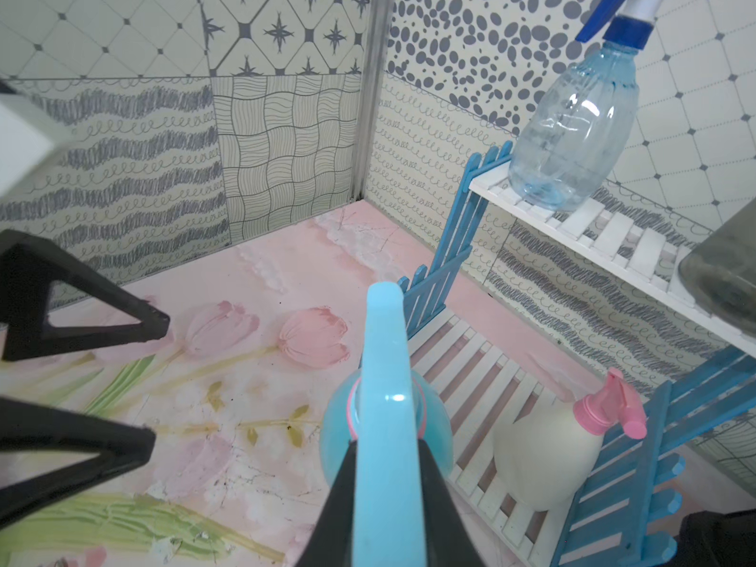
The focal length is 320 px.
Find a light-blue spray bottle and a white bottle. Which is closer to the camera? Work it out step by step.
Light-blue spray bottle: pixel (574, 136), depth ≈ 26.9 cm
White bottle: pixel (546, 450), depth ≈ 32.2 cm
Compare the depths: 26.9 < 32.2
Closer to the camera: light-blue spray bottle
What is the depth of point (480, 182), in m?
0.329
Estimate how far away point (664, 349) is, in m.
0.496
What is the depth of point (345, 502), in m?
0.069
